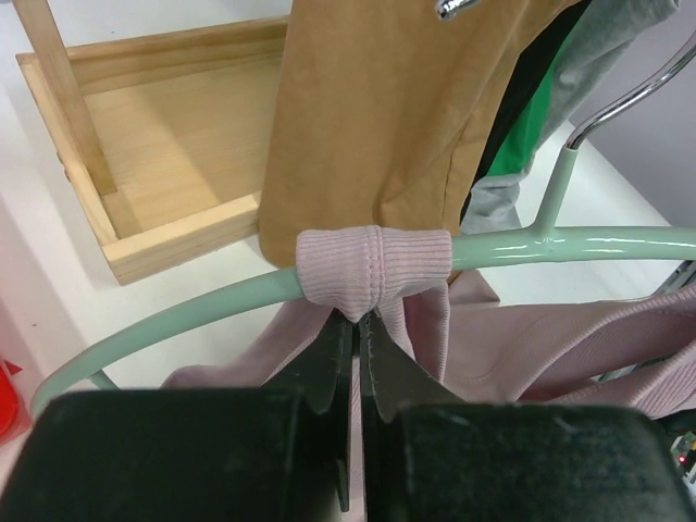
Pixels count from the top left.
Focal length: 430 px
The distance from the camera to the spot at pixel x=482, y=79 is 33.2 cm.
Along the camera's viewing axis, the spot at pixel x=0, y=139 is 40.8 cm out.
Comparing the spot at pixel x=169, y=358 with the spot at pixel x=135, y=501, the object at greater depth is the spot at pixel x=169, y=358.
